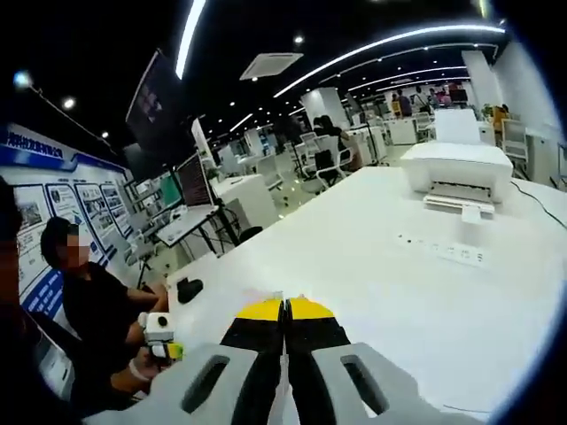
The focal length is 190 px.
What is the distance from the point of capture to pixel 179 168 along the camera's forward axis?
33.61 inches

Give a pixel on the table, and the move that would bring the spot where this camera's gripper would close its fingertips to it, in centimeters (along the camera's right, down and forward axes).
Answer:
(372,274), offset (17.5, 7.1, 22.0)

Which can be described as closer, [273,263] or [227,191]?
[273,263]

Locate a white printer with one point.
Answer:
(456, 168)

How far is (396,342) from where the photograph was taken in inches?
7.76

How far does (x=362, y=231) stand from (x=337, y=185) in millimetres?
455

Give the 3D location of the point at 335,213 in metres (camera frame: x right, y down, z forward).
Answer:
(0.183, -0.004, 0.652)

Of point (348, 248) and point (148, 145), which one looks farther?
point (148, 145)

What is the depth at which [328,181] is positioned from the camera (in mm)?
2119

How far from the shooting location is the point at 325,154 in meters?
2.149

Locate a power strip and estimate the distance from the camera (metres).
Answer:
(440, 250), 0.304 metres

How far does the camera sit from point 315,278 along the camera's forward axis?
0.406m

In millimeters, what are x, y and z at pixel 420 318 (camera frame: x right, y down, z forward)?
(224, 170, 210)

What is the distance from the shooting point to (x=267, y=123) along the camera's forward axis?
529.4 cm

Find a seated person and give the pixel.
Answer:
[93, 305]

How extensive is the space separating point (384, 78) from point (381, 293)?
7.058 metres

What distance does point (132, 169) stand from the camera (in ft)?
3.797

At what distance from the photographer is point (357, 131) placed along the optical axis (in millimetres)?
3222

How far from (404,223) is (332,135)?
2.738m

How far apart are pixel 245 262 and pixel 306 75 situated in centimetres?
495.0

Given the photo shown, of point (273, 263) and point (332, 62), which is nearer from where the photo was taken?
point (273, 263)
